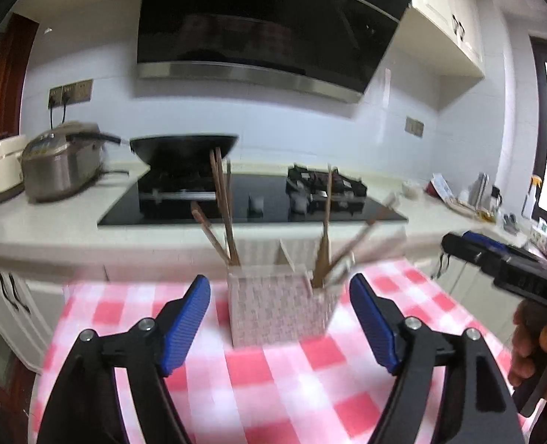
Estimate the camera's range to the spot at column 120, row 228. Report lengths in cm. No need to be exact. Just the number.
37

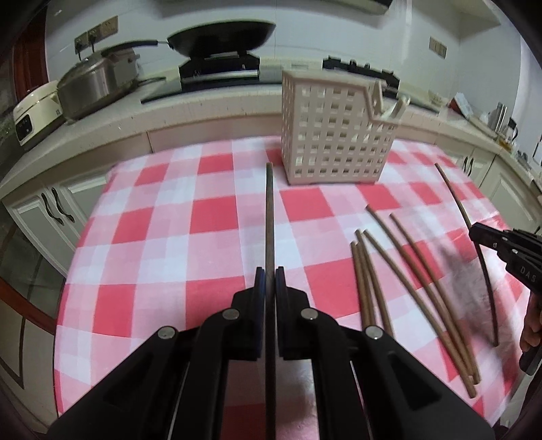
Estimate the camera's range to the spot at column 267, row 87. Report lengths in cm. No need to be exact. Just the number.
33

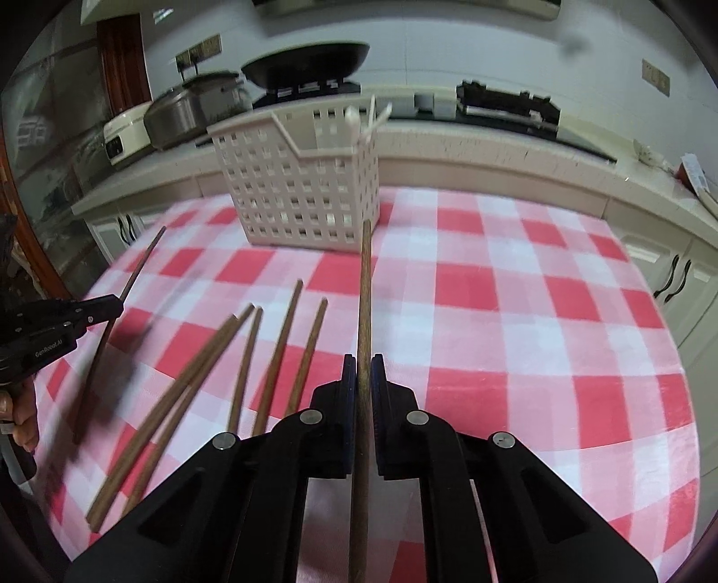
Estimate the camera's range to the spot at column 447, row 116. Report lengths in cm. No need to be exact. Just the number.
36

